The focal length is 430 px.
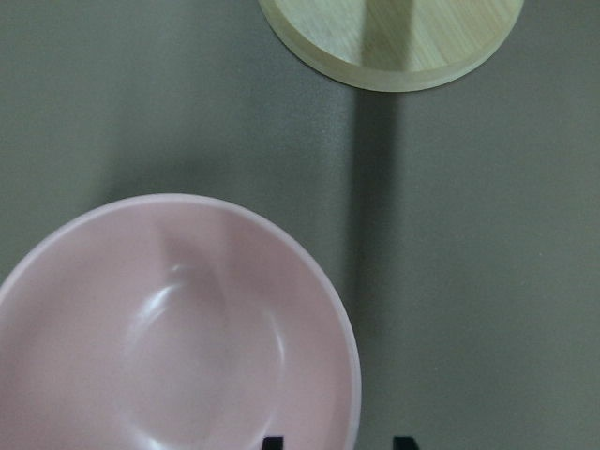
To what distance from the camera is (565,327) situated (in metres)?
0.211

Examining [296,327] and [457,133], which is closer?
[296,327]

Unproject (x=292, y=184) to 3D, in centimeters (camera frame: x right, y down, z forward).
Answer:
(-0.5, -2.0, 21.9)

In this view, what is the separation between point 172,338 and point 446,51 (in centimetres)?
19.8

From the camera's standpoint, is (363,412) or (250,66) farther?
(250,66)

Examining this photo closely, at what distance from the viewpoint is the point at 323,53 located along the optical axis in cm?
22.1

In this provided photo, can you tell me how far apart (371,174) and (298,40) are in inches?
3.11

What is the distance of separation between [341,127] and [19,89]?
0.167 m

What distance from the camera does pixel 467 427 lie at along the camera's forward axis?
20.2 centimetres

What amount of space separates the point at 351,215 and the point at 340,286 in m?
0.036

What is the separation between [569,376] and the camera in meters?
0.207

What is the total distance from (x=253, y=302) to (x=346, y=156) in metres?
0.087

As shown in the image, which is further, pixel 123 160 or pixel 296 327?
pixel 123 160

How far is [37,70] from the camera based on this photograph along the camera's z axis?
0.736 ft

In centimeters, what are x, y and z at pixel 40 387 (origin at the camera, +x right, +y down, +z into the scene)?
(-10.4, 6.6, 17.3)

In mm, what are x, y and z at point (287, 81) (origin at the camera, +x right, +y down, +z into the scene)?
(-7, -75, 227)

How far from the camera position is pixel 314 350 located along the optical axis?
0.182 m

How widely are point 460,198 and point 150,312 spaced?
0.532 feet

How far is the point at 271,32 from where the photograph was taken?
0.760 feet

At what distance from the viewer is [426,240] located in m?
0.216

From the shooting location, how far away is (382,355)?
0.678ft
